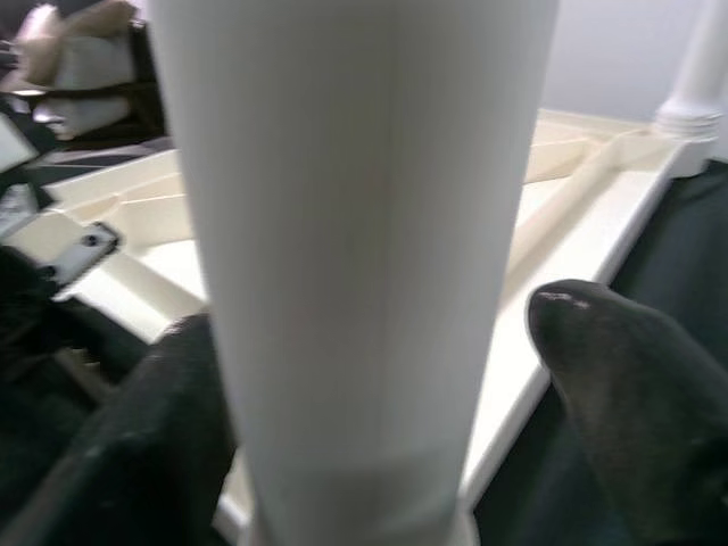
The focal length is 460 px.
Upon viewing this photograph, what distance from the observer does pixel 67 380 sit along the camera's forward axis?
15.0cm

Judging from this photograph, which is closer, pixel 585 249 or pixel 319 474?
pixel 319 474

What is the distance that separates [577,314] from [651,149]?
388 millimetres

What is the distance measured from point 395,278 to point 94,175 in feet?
0.98

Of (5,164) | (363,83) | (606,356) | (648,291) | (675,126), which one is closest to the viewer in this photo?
(363,83)

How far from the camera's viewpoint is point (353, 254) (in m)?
0.06

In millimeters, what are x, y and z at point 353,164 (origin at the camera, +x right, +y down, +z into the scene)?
(-1, -11, 50)

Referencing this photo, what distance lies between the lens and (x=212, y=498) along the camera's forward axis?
6.2cm

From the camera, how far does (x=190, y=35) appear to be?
4.6cm

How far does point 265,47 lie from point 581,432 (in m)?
0.07

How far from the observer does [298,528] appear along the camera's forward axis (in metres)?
0.07

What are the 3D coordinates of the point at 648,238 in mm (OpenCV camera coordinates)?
(176, -17, 284)

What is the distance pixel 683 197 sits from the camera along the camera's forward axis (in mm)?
344

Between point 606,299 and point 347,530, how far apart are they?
57 millimetres

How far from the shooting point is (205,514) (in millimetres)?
61

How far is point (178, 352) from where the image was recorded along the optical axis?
6.5 cm

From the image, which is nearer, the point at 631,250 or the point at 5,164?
the point at 5,164

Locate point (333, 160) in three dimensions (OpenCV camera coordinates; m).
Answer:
(-0.003, -0.011, 0.049)

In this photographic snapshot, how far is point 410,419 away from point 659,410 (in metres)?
0.03

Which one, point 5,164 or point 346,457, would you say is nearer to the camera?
point 346,457

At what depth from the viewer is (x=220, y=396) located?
2.53 inches

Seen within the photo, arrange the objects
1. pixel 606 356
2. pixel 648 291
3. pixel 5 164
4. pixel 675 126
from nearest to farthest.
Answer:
1. pixel 606 356
2. pixel 5 164
3. pixel 648 291
4. pixel 675 126

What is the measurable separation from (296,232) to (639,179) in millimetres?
396
